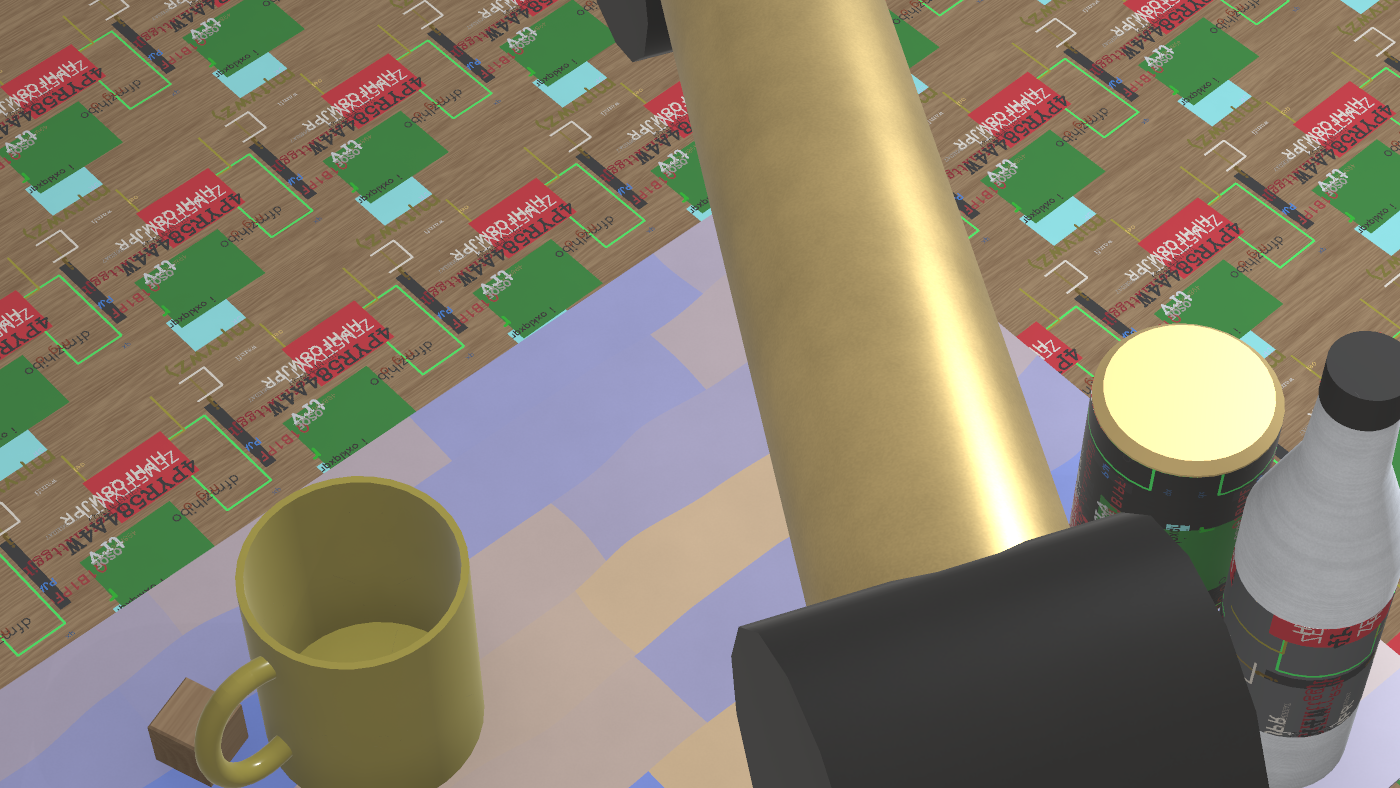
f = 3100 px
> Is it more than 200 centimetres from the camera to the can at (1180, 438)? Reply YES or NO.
NO.
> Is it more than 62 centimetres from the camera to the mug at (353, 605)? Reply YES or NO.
YES.
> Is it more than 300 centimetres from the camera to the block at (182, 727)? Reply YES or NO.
NO.
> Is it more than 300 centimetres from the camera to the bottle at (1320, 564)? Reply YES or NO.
NO.
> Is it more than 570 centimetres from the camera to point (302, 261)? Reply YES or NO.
NO.
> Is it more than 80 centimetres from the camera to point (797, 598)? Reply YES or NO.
YES.
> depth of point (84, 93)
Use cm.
251 centimetres.
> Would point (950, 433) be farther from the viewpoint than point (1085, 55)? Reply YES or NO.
NO.
